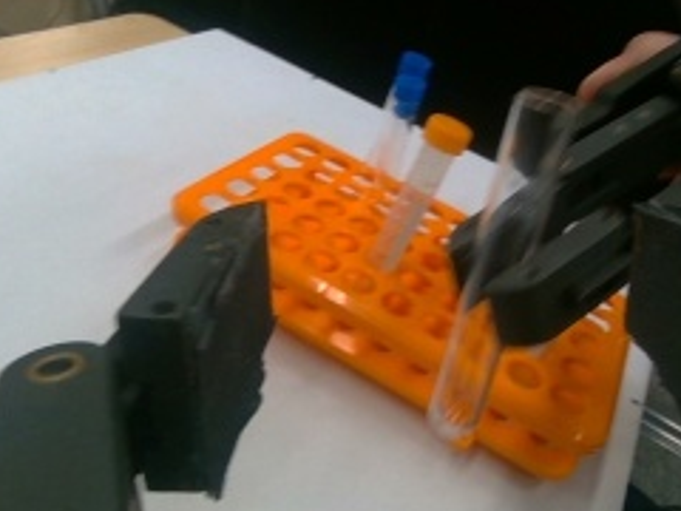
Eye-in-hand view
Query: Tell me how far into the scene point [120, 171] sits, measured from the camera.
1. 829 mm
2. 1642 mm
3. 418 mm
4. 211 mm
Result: 3
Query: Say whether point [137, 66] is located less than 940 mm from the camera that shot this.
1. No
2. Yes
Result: 2
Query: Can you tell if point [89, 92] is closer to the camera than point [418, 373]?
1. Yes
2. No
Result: 2
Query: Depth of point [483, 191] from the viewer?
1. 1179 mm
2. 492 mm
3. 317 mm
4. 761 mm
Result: 2
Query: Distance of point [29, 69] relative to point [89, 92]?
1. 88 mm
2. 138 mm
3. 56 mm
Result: 1
